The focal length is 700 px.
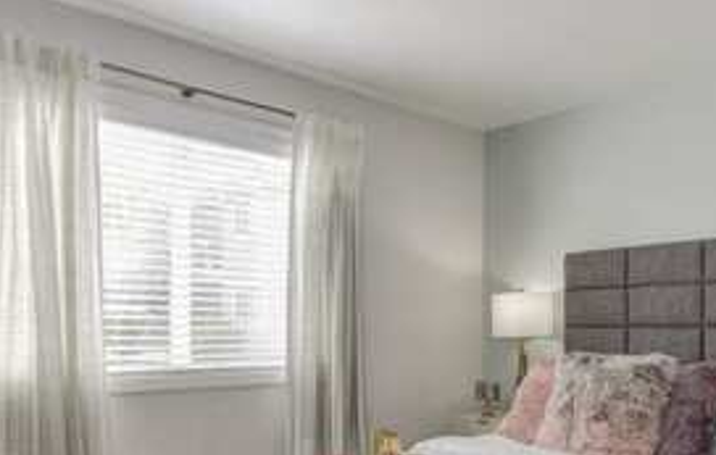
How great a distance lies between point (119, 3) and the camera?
325 cm

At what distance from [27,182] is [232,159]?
949mm

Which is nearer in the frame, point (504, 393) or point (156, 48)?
point (156, 48)

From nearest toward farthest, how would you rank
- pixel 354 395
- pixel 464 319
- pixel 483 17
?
pixel 483 17 → pixel 354 395 → pixel 464 319

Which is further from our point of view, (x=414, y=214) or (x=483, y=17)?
(x=414, y=214)

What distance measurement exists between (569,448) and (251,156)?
2095 mm

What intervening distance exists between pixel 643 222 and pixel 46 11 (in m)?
2.90

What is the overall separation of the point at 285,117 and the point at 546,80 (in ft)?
4.46

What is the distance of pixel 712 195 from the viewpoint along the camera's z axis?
335 cm

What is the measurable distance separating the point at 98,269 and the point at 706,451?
2.53m

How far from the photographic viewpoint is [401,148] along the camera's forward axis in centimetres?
423

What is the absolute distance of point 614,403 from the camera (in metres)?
2.57

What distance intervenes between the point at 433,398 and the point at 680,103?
2.14 meters

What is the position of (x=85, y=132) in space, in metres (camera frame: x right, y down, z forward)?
(-1.07, -0.35, 3.14)

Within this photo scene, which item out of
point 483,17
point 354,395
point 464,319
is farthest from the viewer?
point 464,319

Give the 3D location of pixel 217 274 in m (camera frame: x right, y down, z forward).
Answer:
(-0.65, 0.26, 3.52)

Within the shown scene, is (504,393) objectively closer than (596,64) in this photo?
No

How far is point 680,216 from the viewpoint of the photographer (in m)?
3.47

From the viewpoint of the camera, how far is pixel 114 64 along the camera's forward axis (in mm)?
3318

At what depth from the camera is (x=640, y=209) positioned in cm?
366

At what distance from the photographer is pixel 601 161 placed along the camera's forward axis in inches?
154

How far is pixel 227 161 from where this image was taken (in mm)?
3616

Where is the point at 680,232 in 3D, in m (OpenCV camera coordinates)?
(1.67, 0.03, 3.45)
